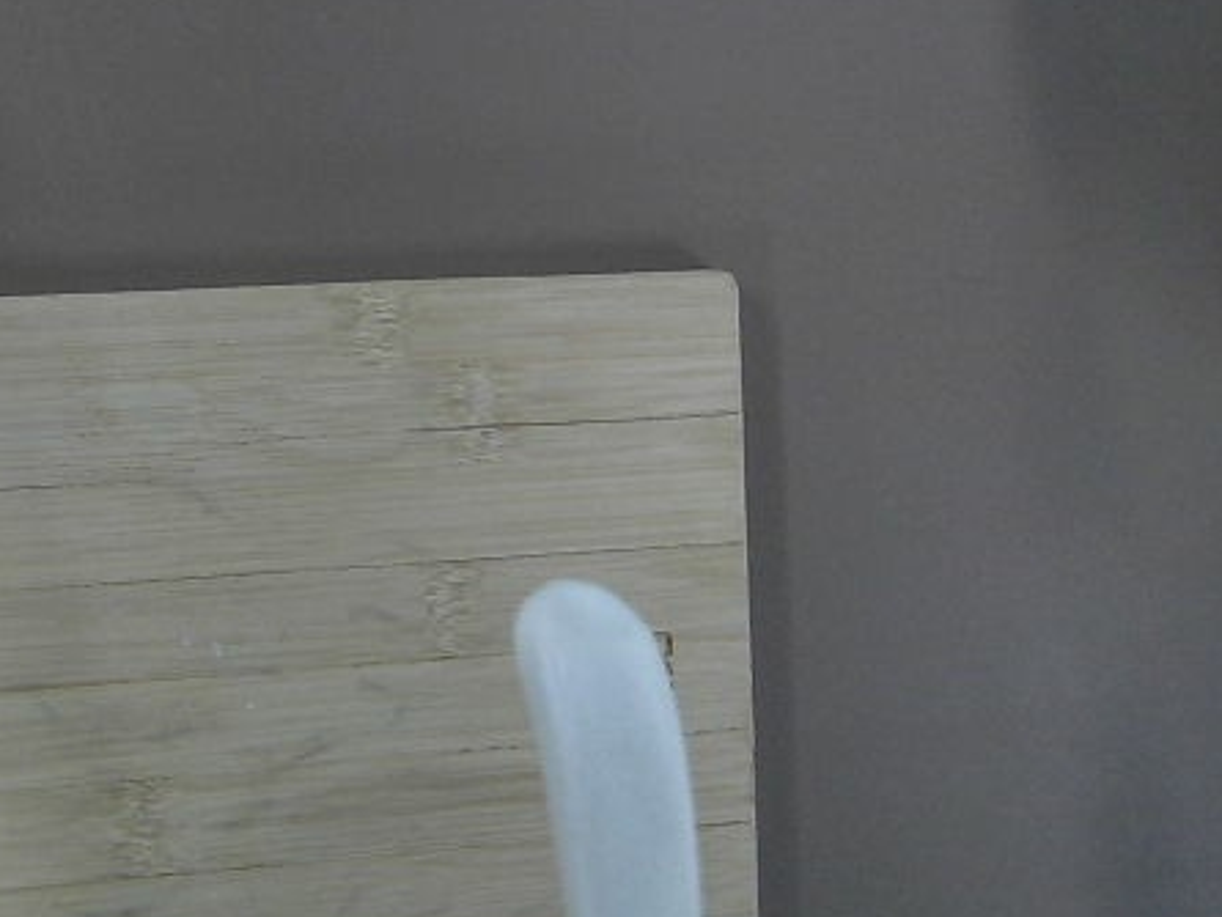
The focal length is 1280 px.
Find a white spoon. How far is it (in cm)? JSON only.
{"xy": [605, 717], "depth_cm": 15.2}
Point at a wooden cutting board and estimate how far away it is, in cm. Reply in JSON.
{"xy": [91, 610], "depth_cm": 28.3}
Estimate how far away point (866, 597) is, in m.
0.320
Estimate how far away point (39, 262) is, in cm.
29.2
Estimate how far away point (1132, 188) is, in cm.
32.4
